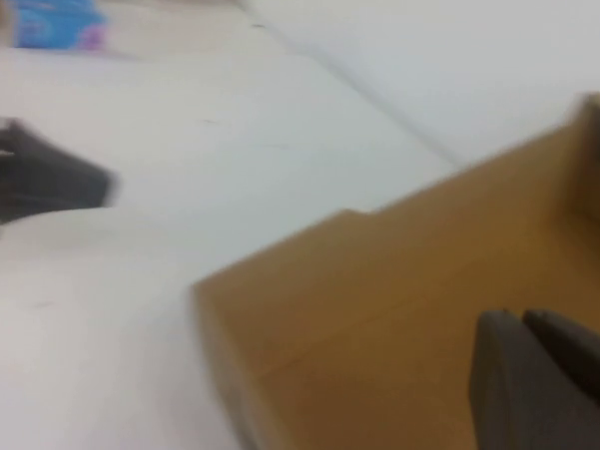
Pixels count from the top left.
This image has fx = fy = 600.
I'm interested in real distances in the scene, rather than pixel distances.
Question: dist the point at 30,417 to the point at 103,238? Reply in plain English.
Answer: From the point at 30,417 to the point at 103,238 it is 20.6 centimetres.

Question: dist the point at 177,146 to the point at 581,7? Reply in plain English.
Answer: From the point at 177,146 to the point at 581,7 it is 42.9 centimetres.

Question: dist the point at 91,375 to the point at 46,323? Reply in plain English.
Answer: From the point at 91,375 to the point at 46,323 it is 6.3 centimetres.

